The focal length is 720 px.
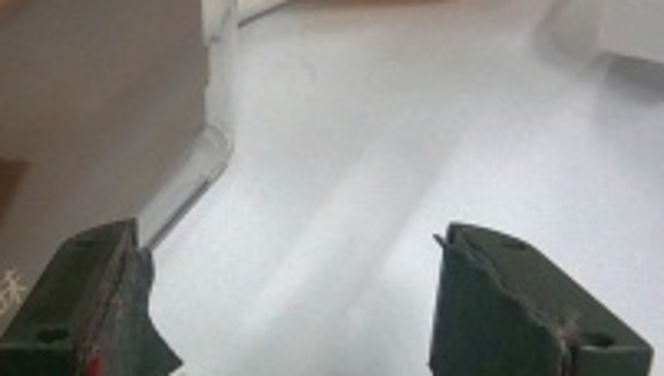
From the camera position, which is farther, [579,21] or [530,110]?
[579,21]

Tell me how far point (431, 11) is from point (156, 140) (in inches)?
3.79

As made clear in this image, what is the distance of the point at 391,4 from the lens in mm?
198

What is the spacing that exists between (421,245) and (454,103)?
44mm

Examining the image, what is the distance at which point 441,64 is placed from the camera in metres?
0.184

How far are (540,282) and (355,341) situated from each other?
0.178 feet

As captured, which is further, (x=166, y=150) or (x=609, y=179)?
(x=609, y=179)

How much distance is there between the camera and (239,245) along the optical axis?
14.0 cm

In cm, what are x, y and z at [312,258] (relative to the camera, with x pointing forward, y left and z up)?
(14.1, 0.4, -1.4)

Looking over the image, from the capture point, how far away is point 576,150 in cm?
16.9

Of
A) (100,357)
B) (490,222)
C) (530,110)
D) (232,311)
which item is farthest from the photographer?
(530,110)

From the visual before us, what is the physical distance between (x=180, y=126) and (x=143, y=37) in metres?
0.025

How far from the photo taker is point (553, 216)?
0.155 m

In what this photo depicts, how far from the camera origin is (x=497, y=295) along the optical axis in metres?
0.080

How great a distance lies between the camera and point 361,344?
0.424 ft

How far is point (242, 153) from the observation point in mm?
157

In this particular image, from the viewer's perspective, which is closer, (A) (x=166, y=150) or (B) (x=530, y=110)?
(A) (x=166, y=150)

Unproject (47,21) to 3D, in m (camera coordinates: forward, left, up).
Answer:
(0.092, 0.037, 0.022)

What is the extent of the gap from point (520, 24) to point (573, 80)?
0.023 metres

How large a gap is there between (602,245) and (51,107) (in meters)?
0.109

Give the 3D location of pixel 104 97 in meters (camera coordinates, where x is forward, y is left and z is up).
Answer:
(0.109, 0.035, 0.014)

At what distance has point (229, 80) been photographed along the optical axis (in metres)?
0.148

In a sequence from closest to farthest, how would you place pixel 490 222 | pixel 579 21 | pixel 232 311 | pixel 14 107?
pixel 14 107
pixel 232 311
pixel 490 222
pixel 579 21
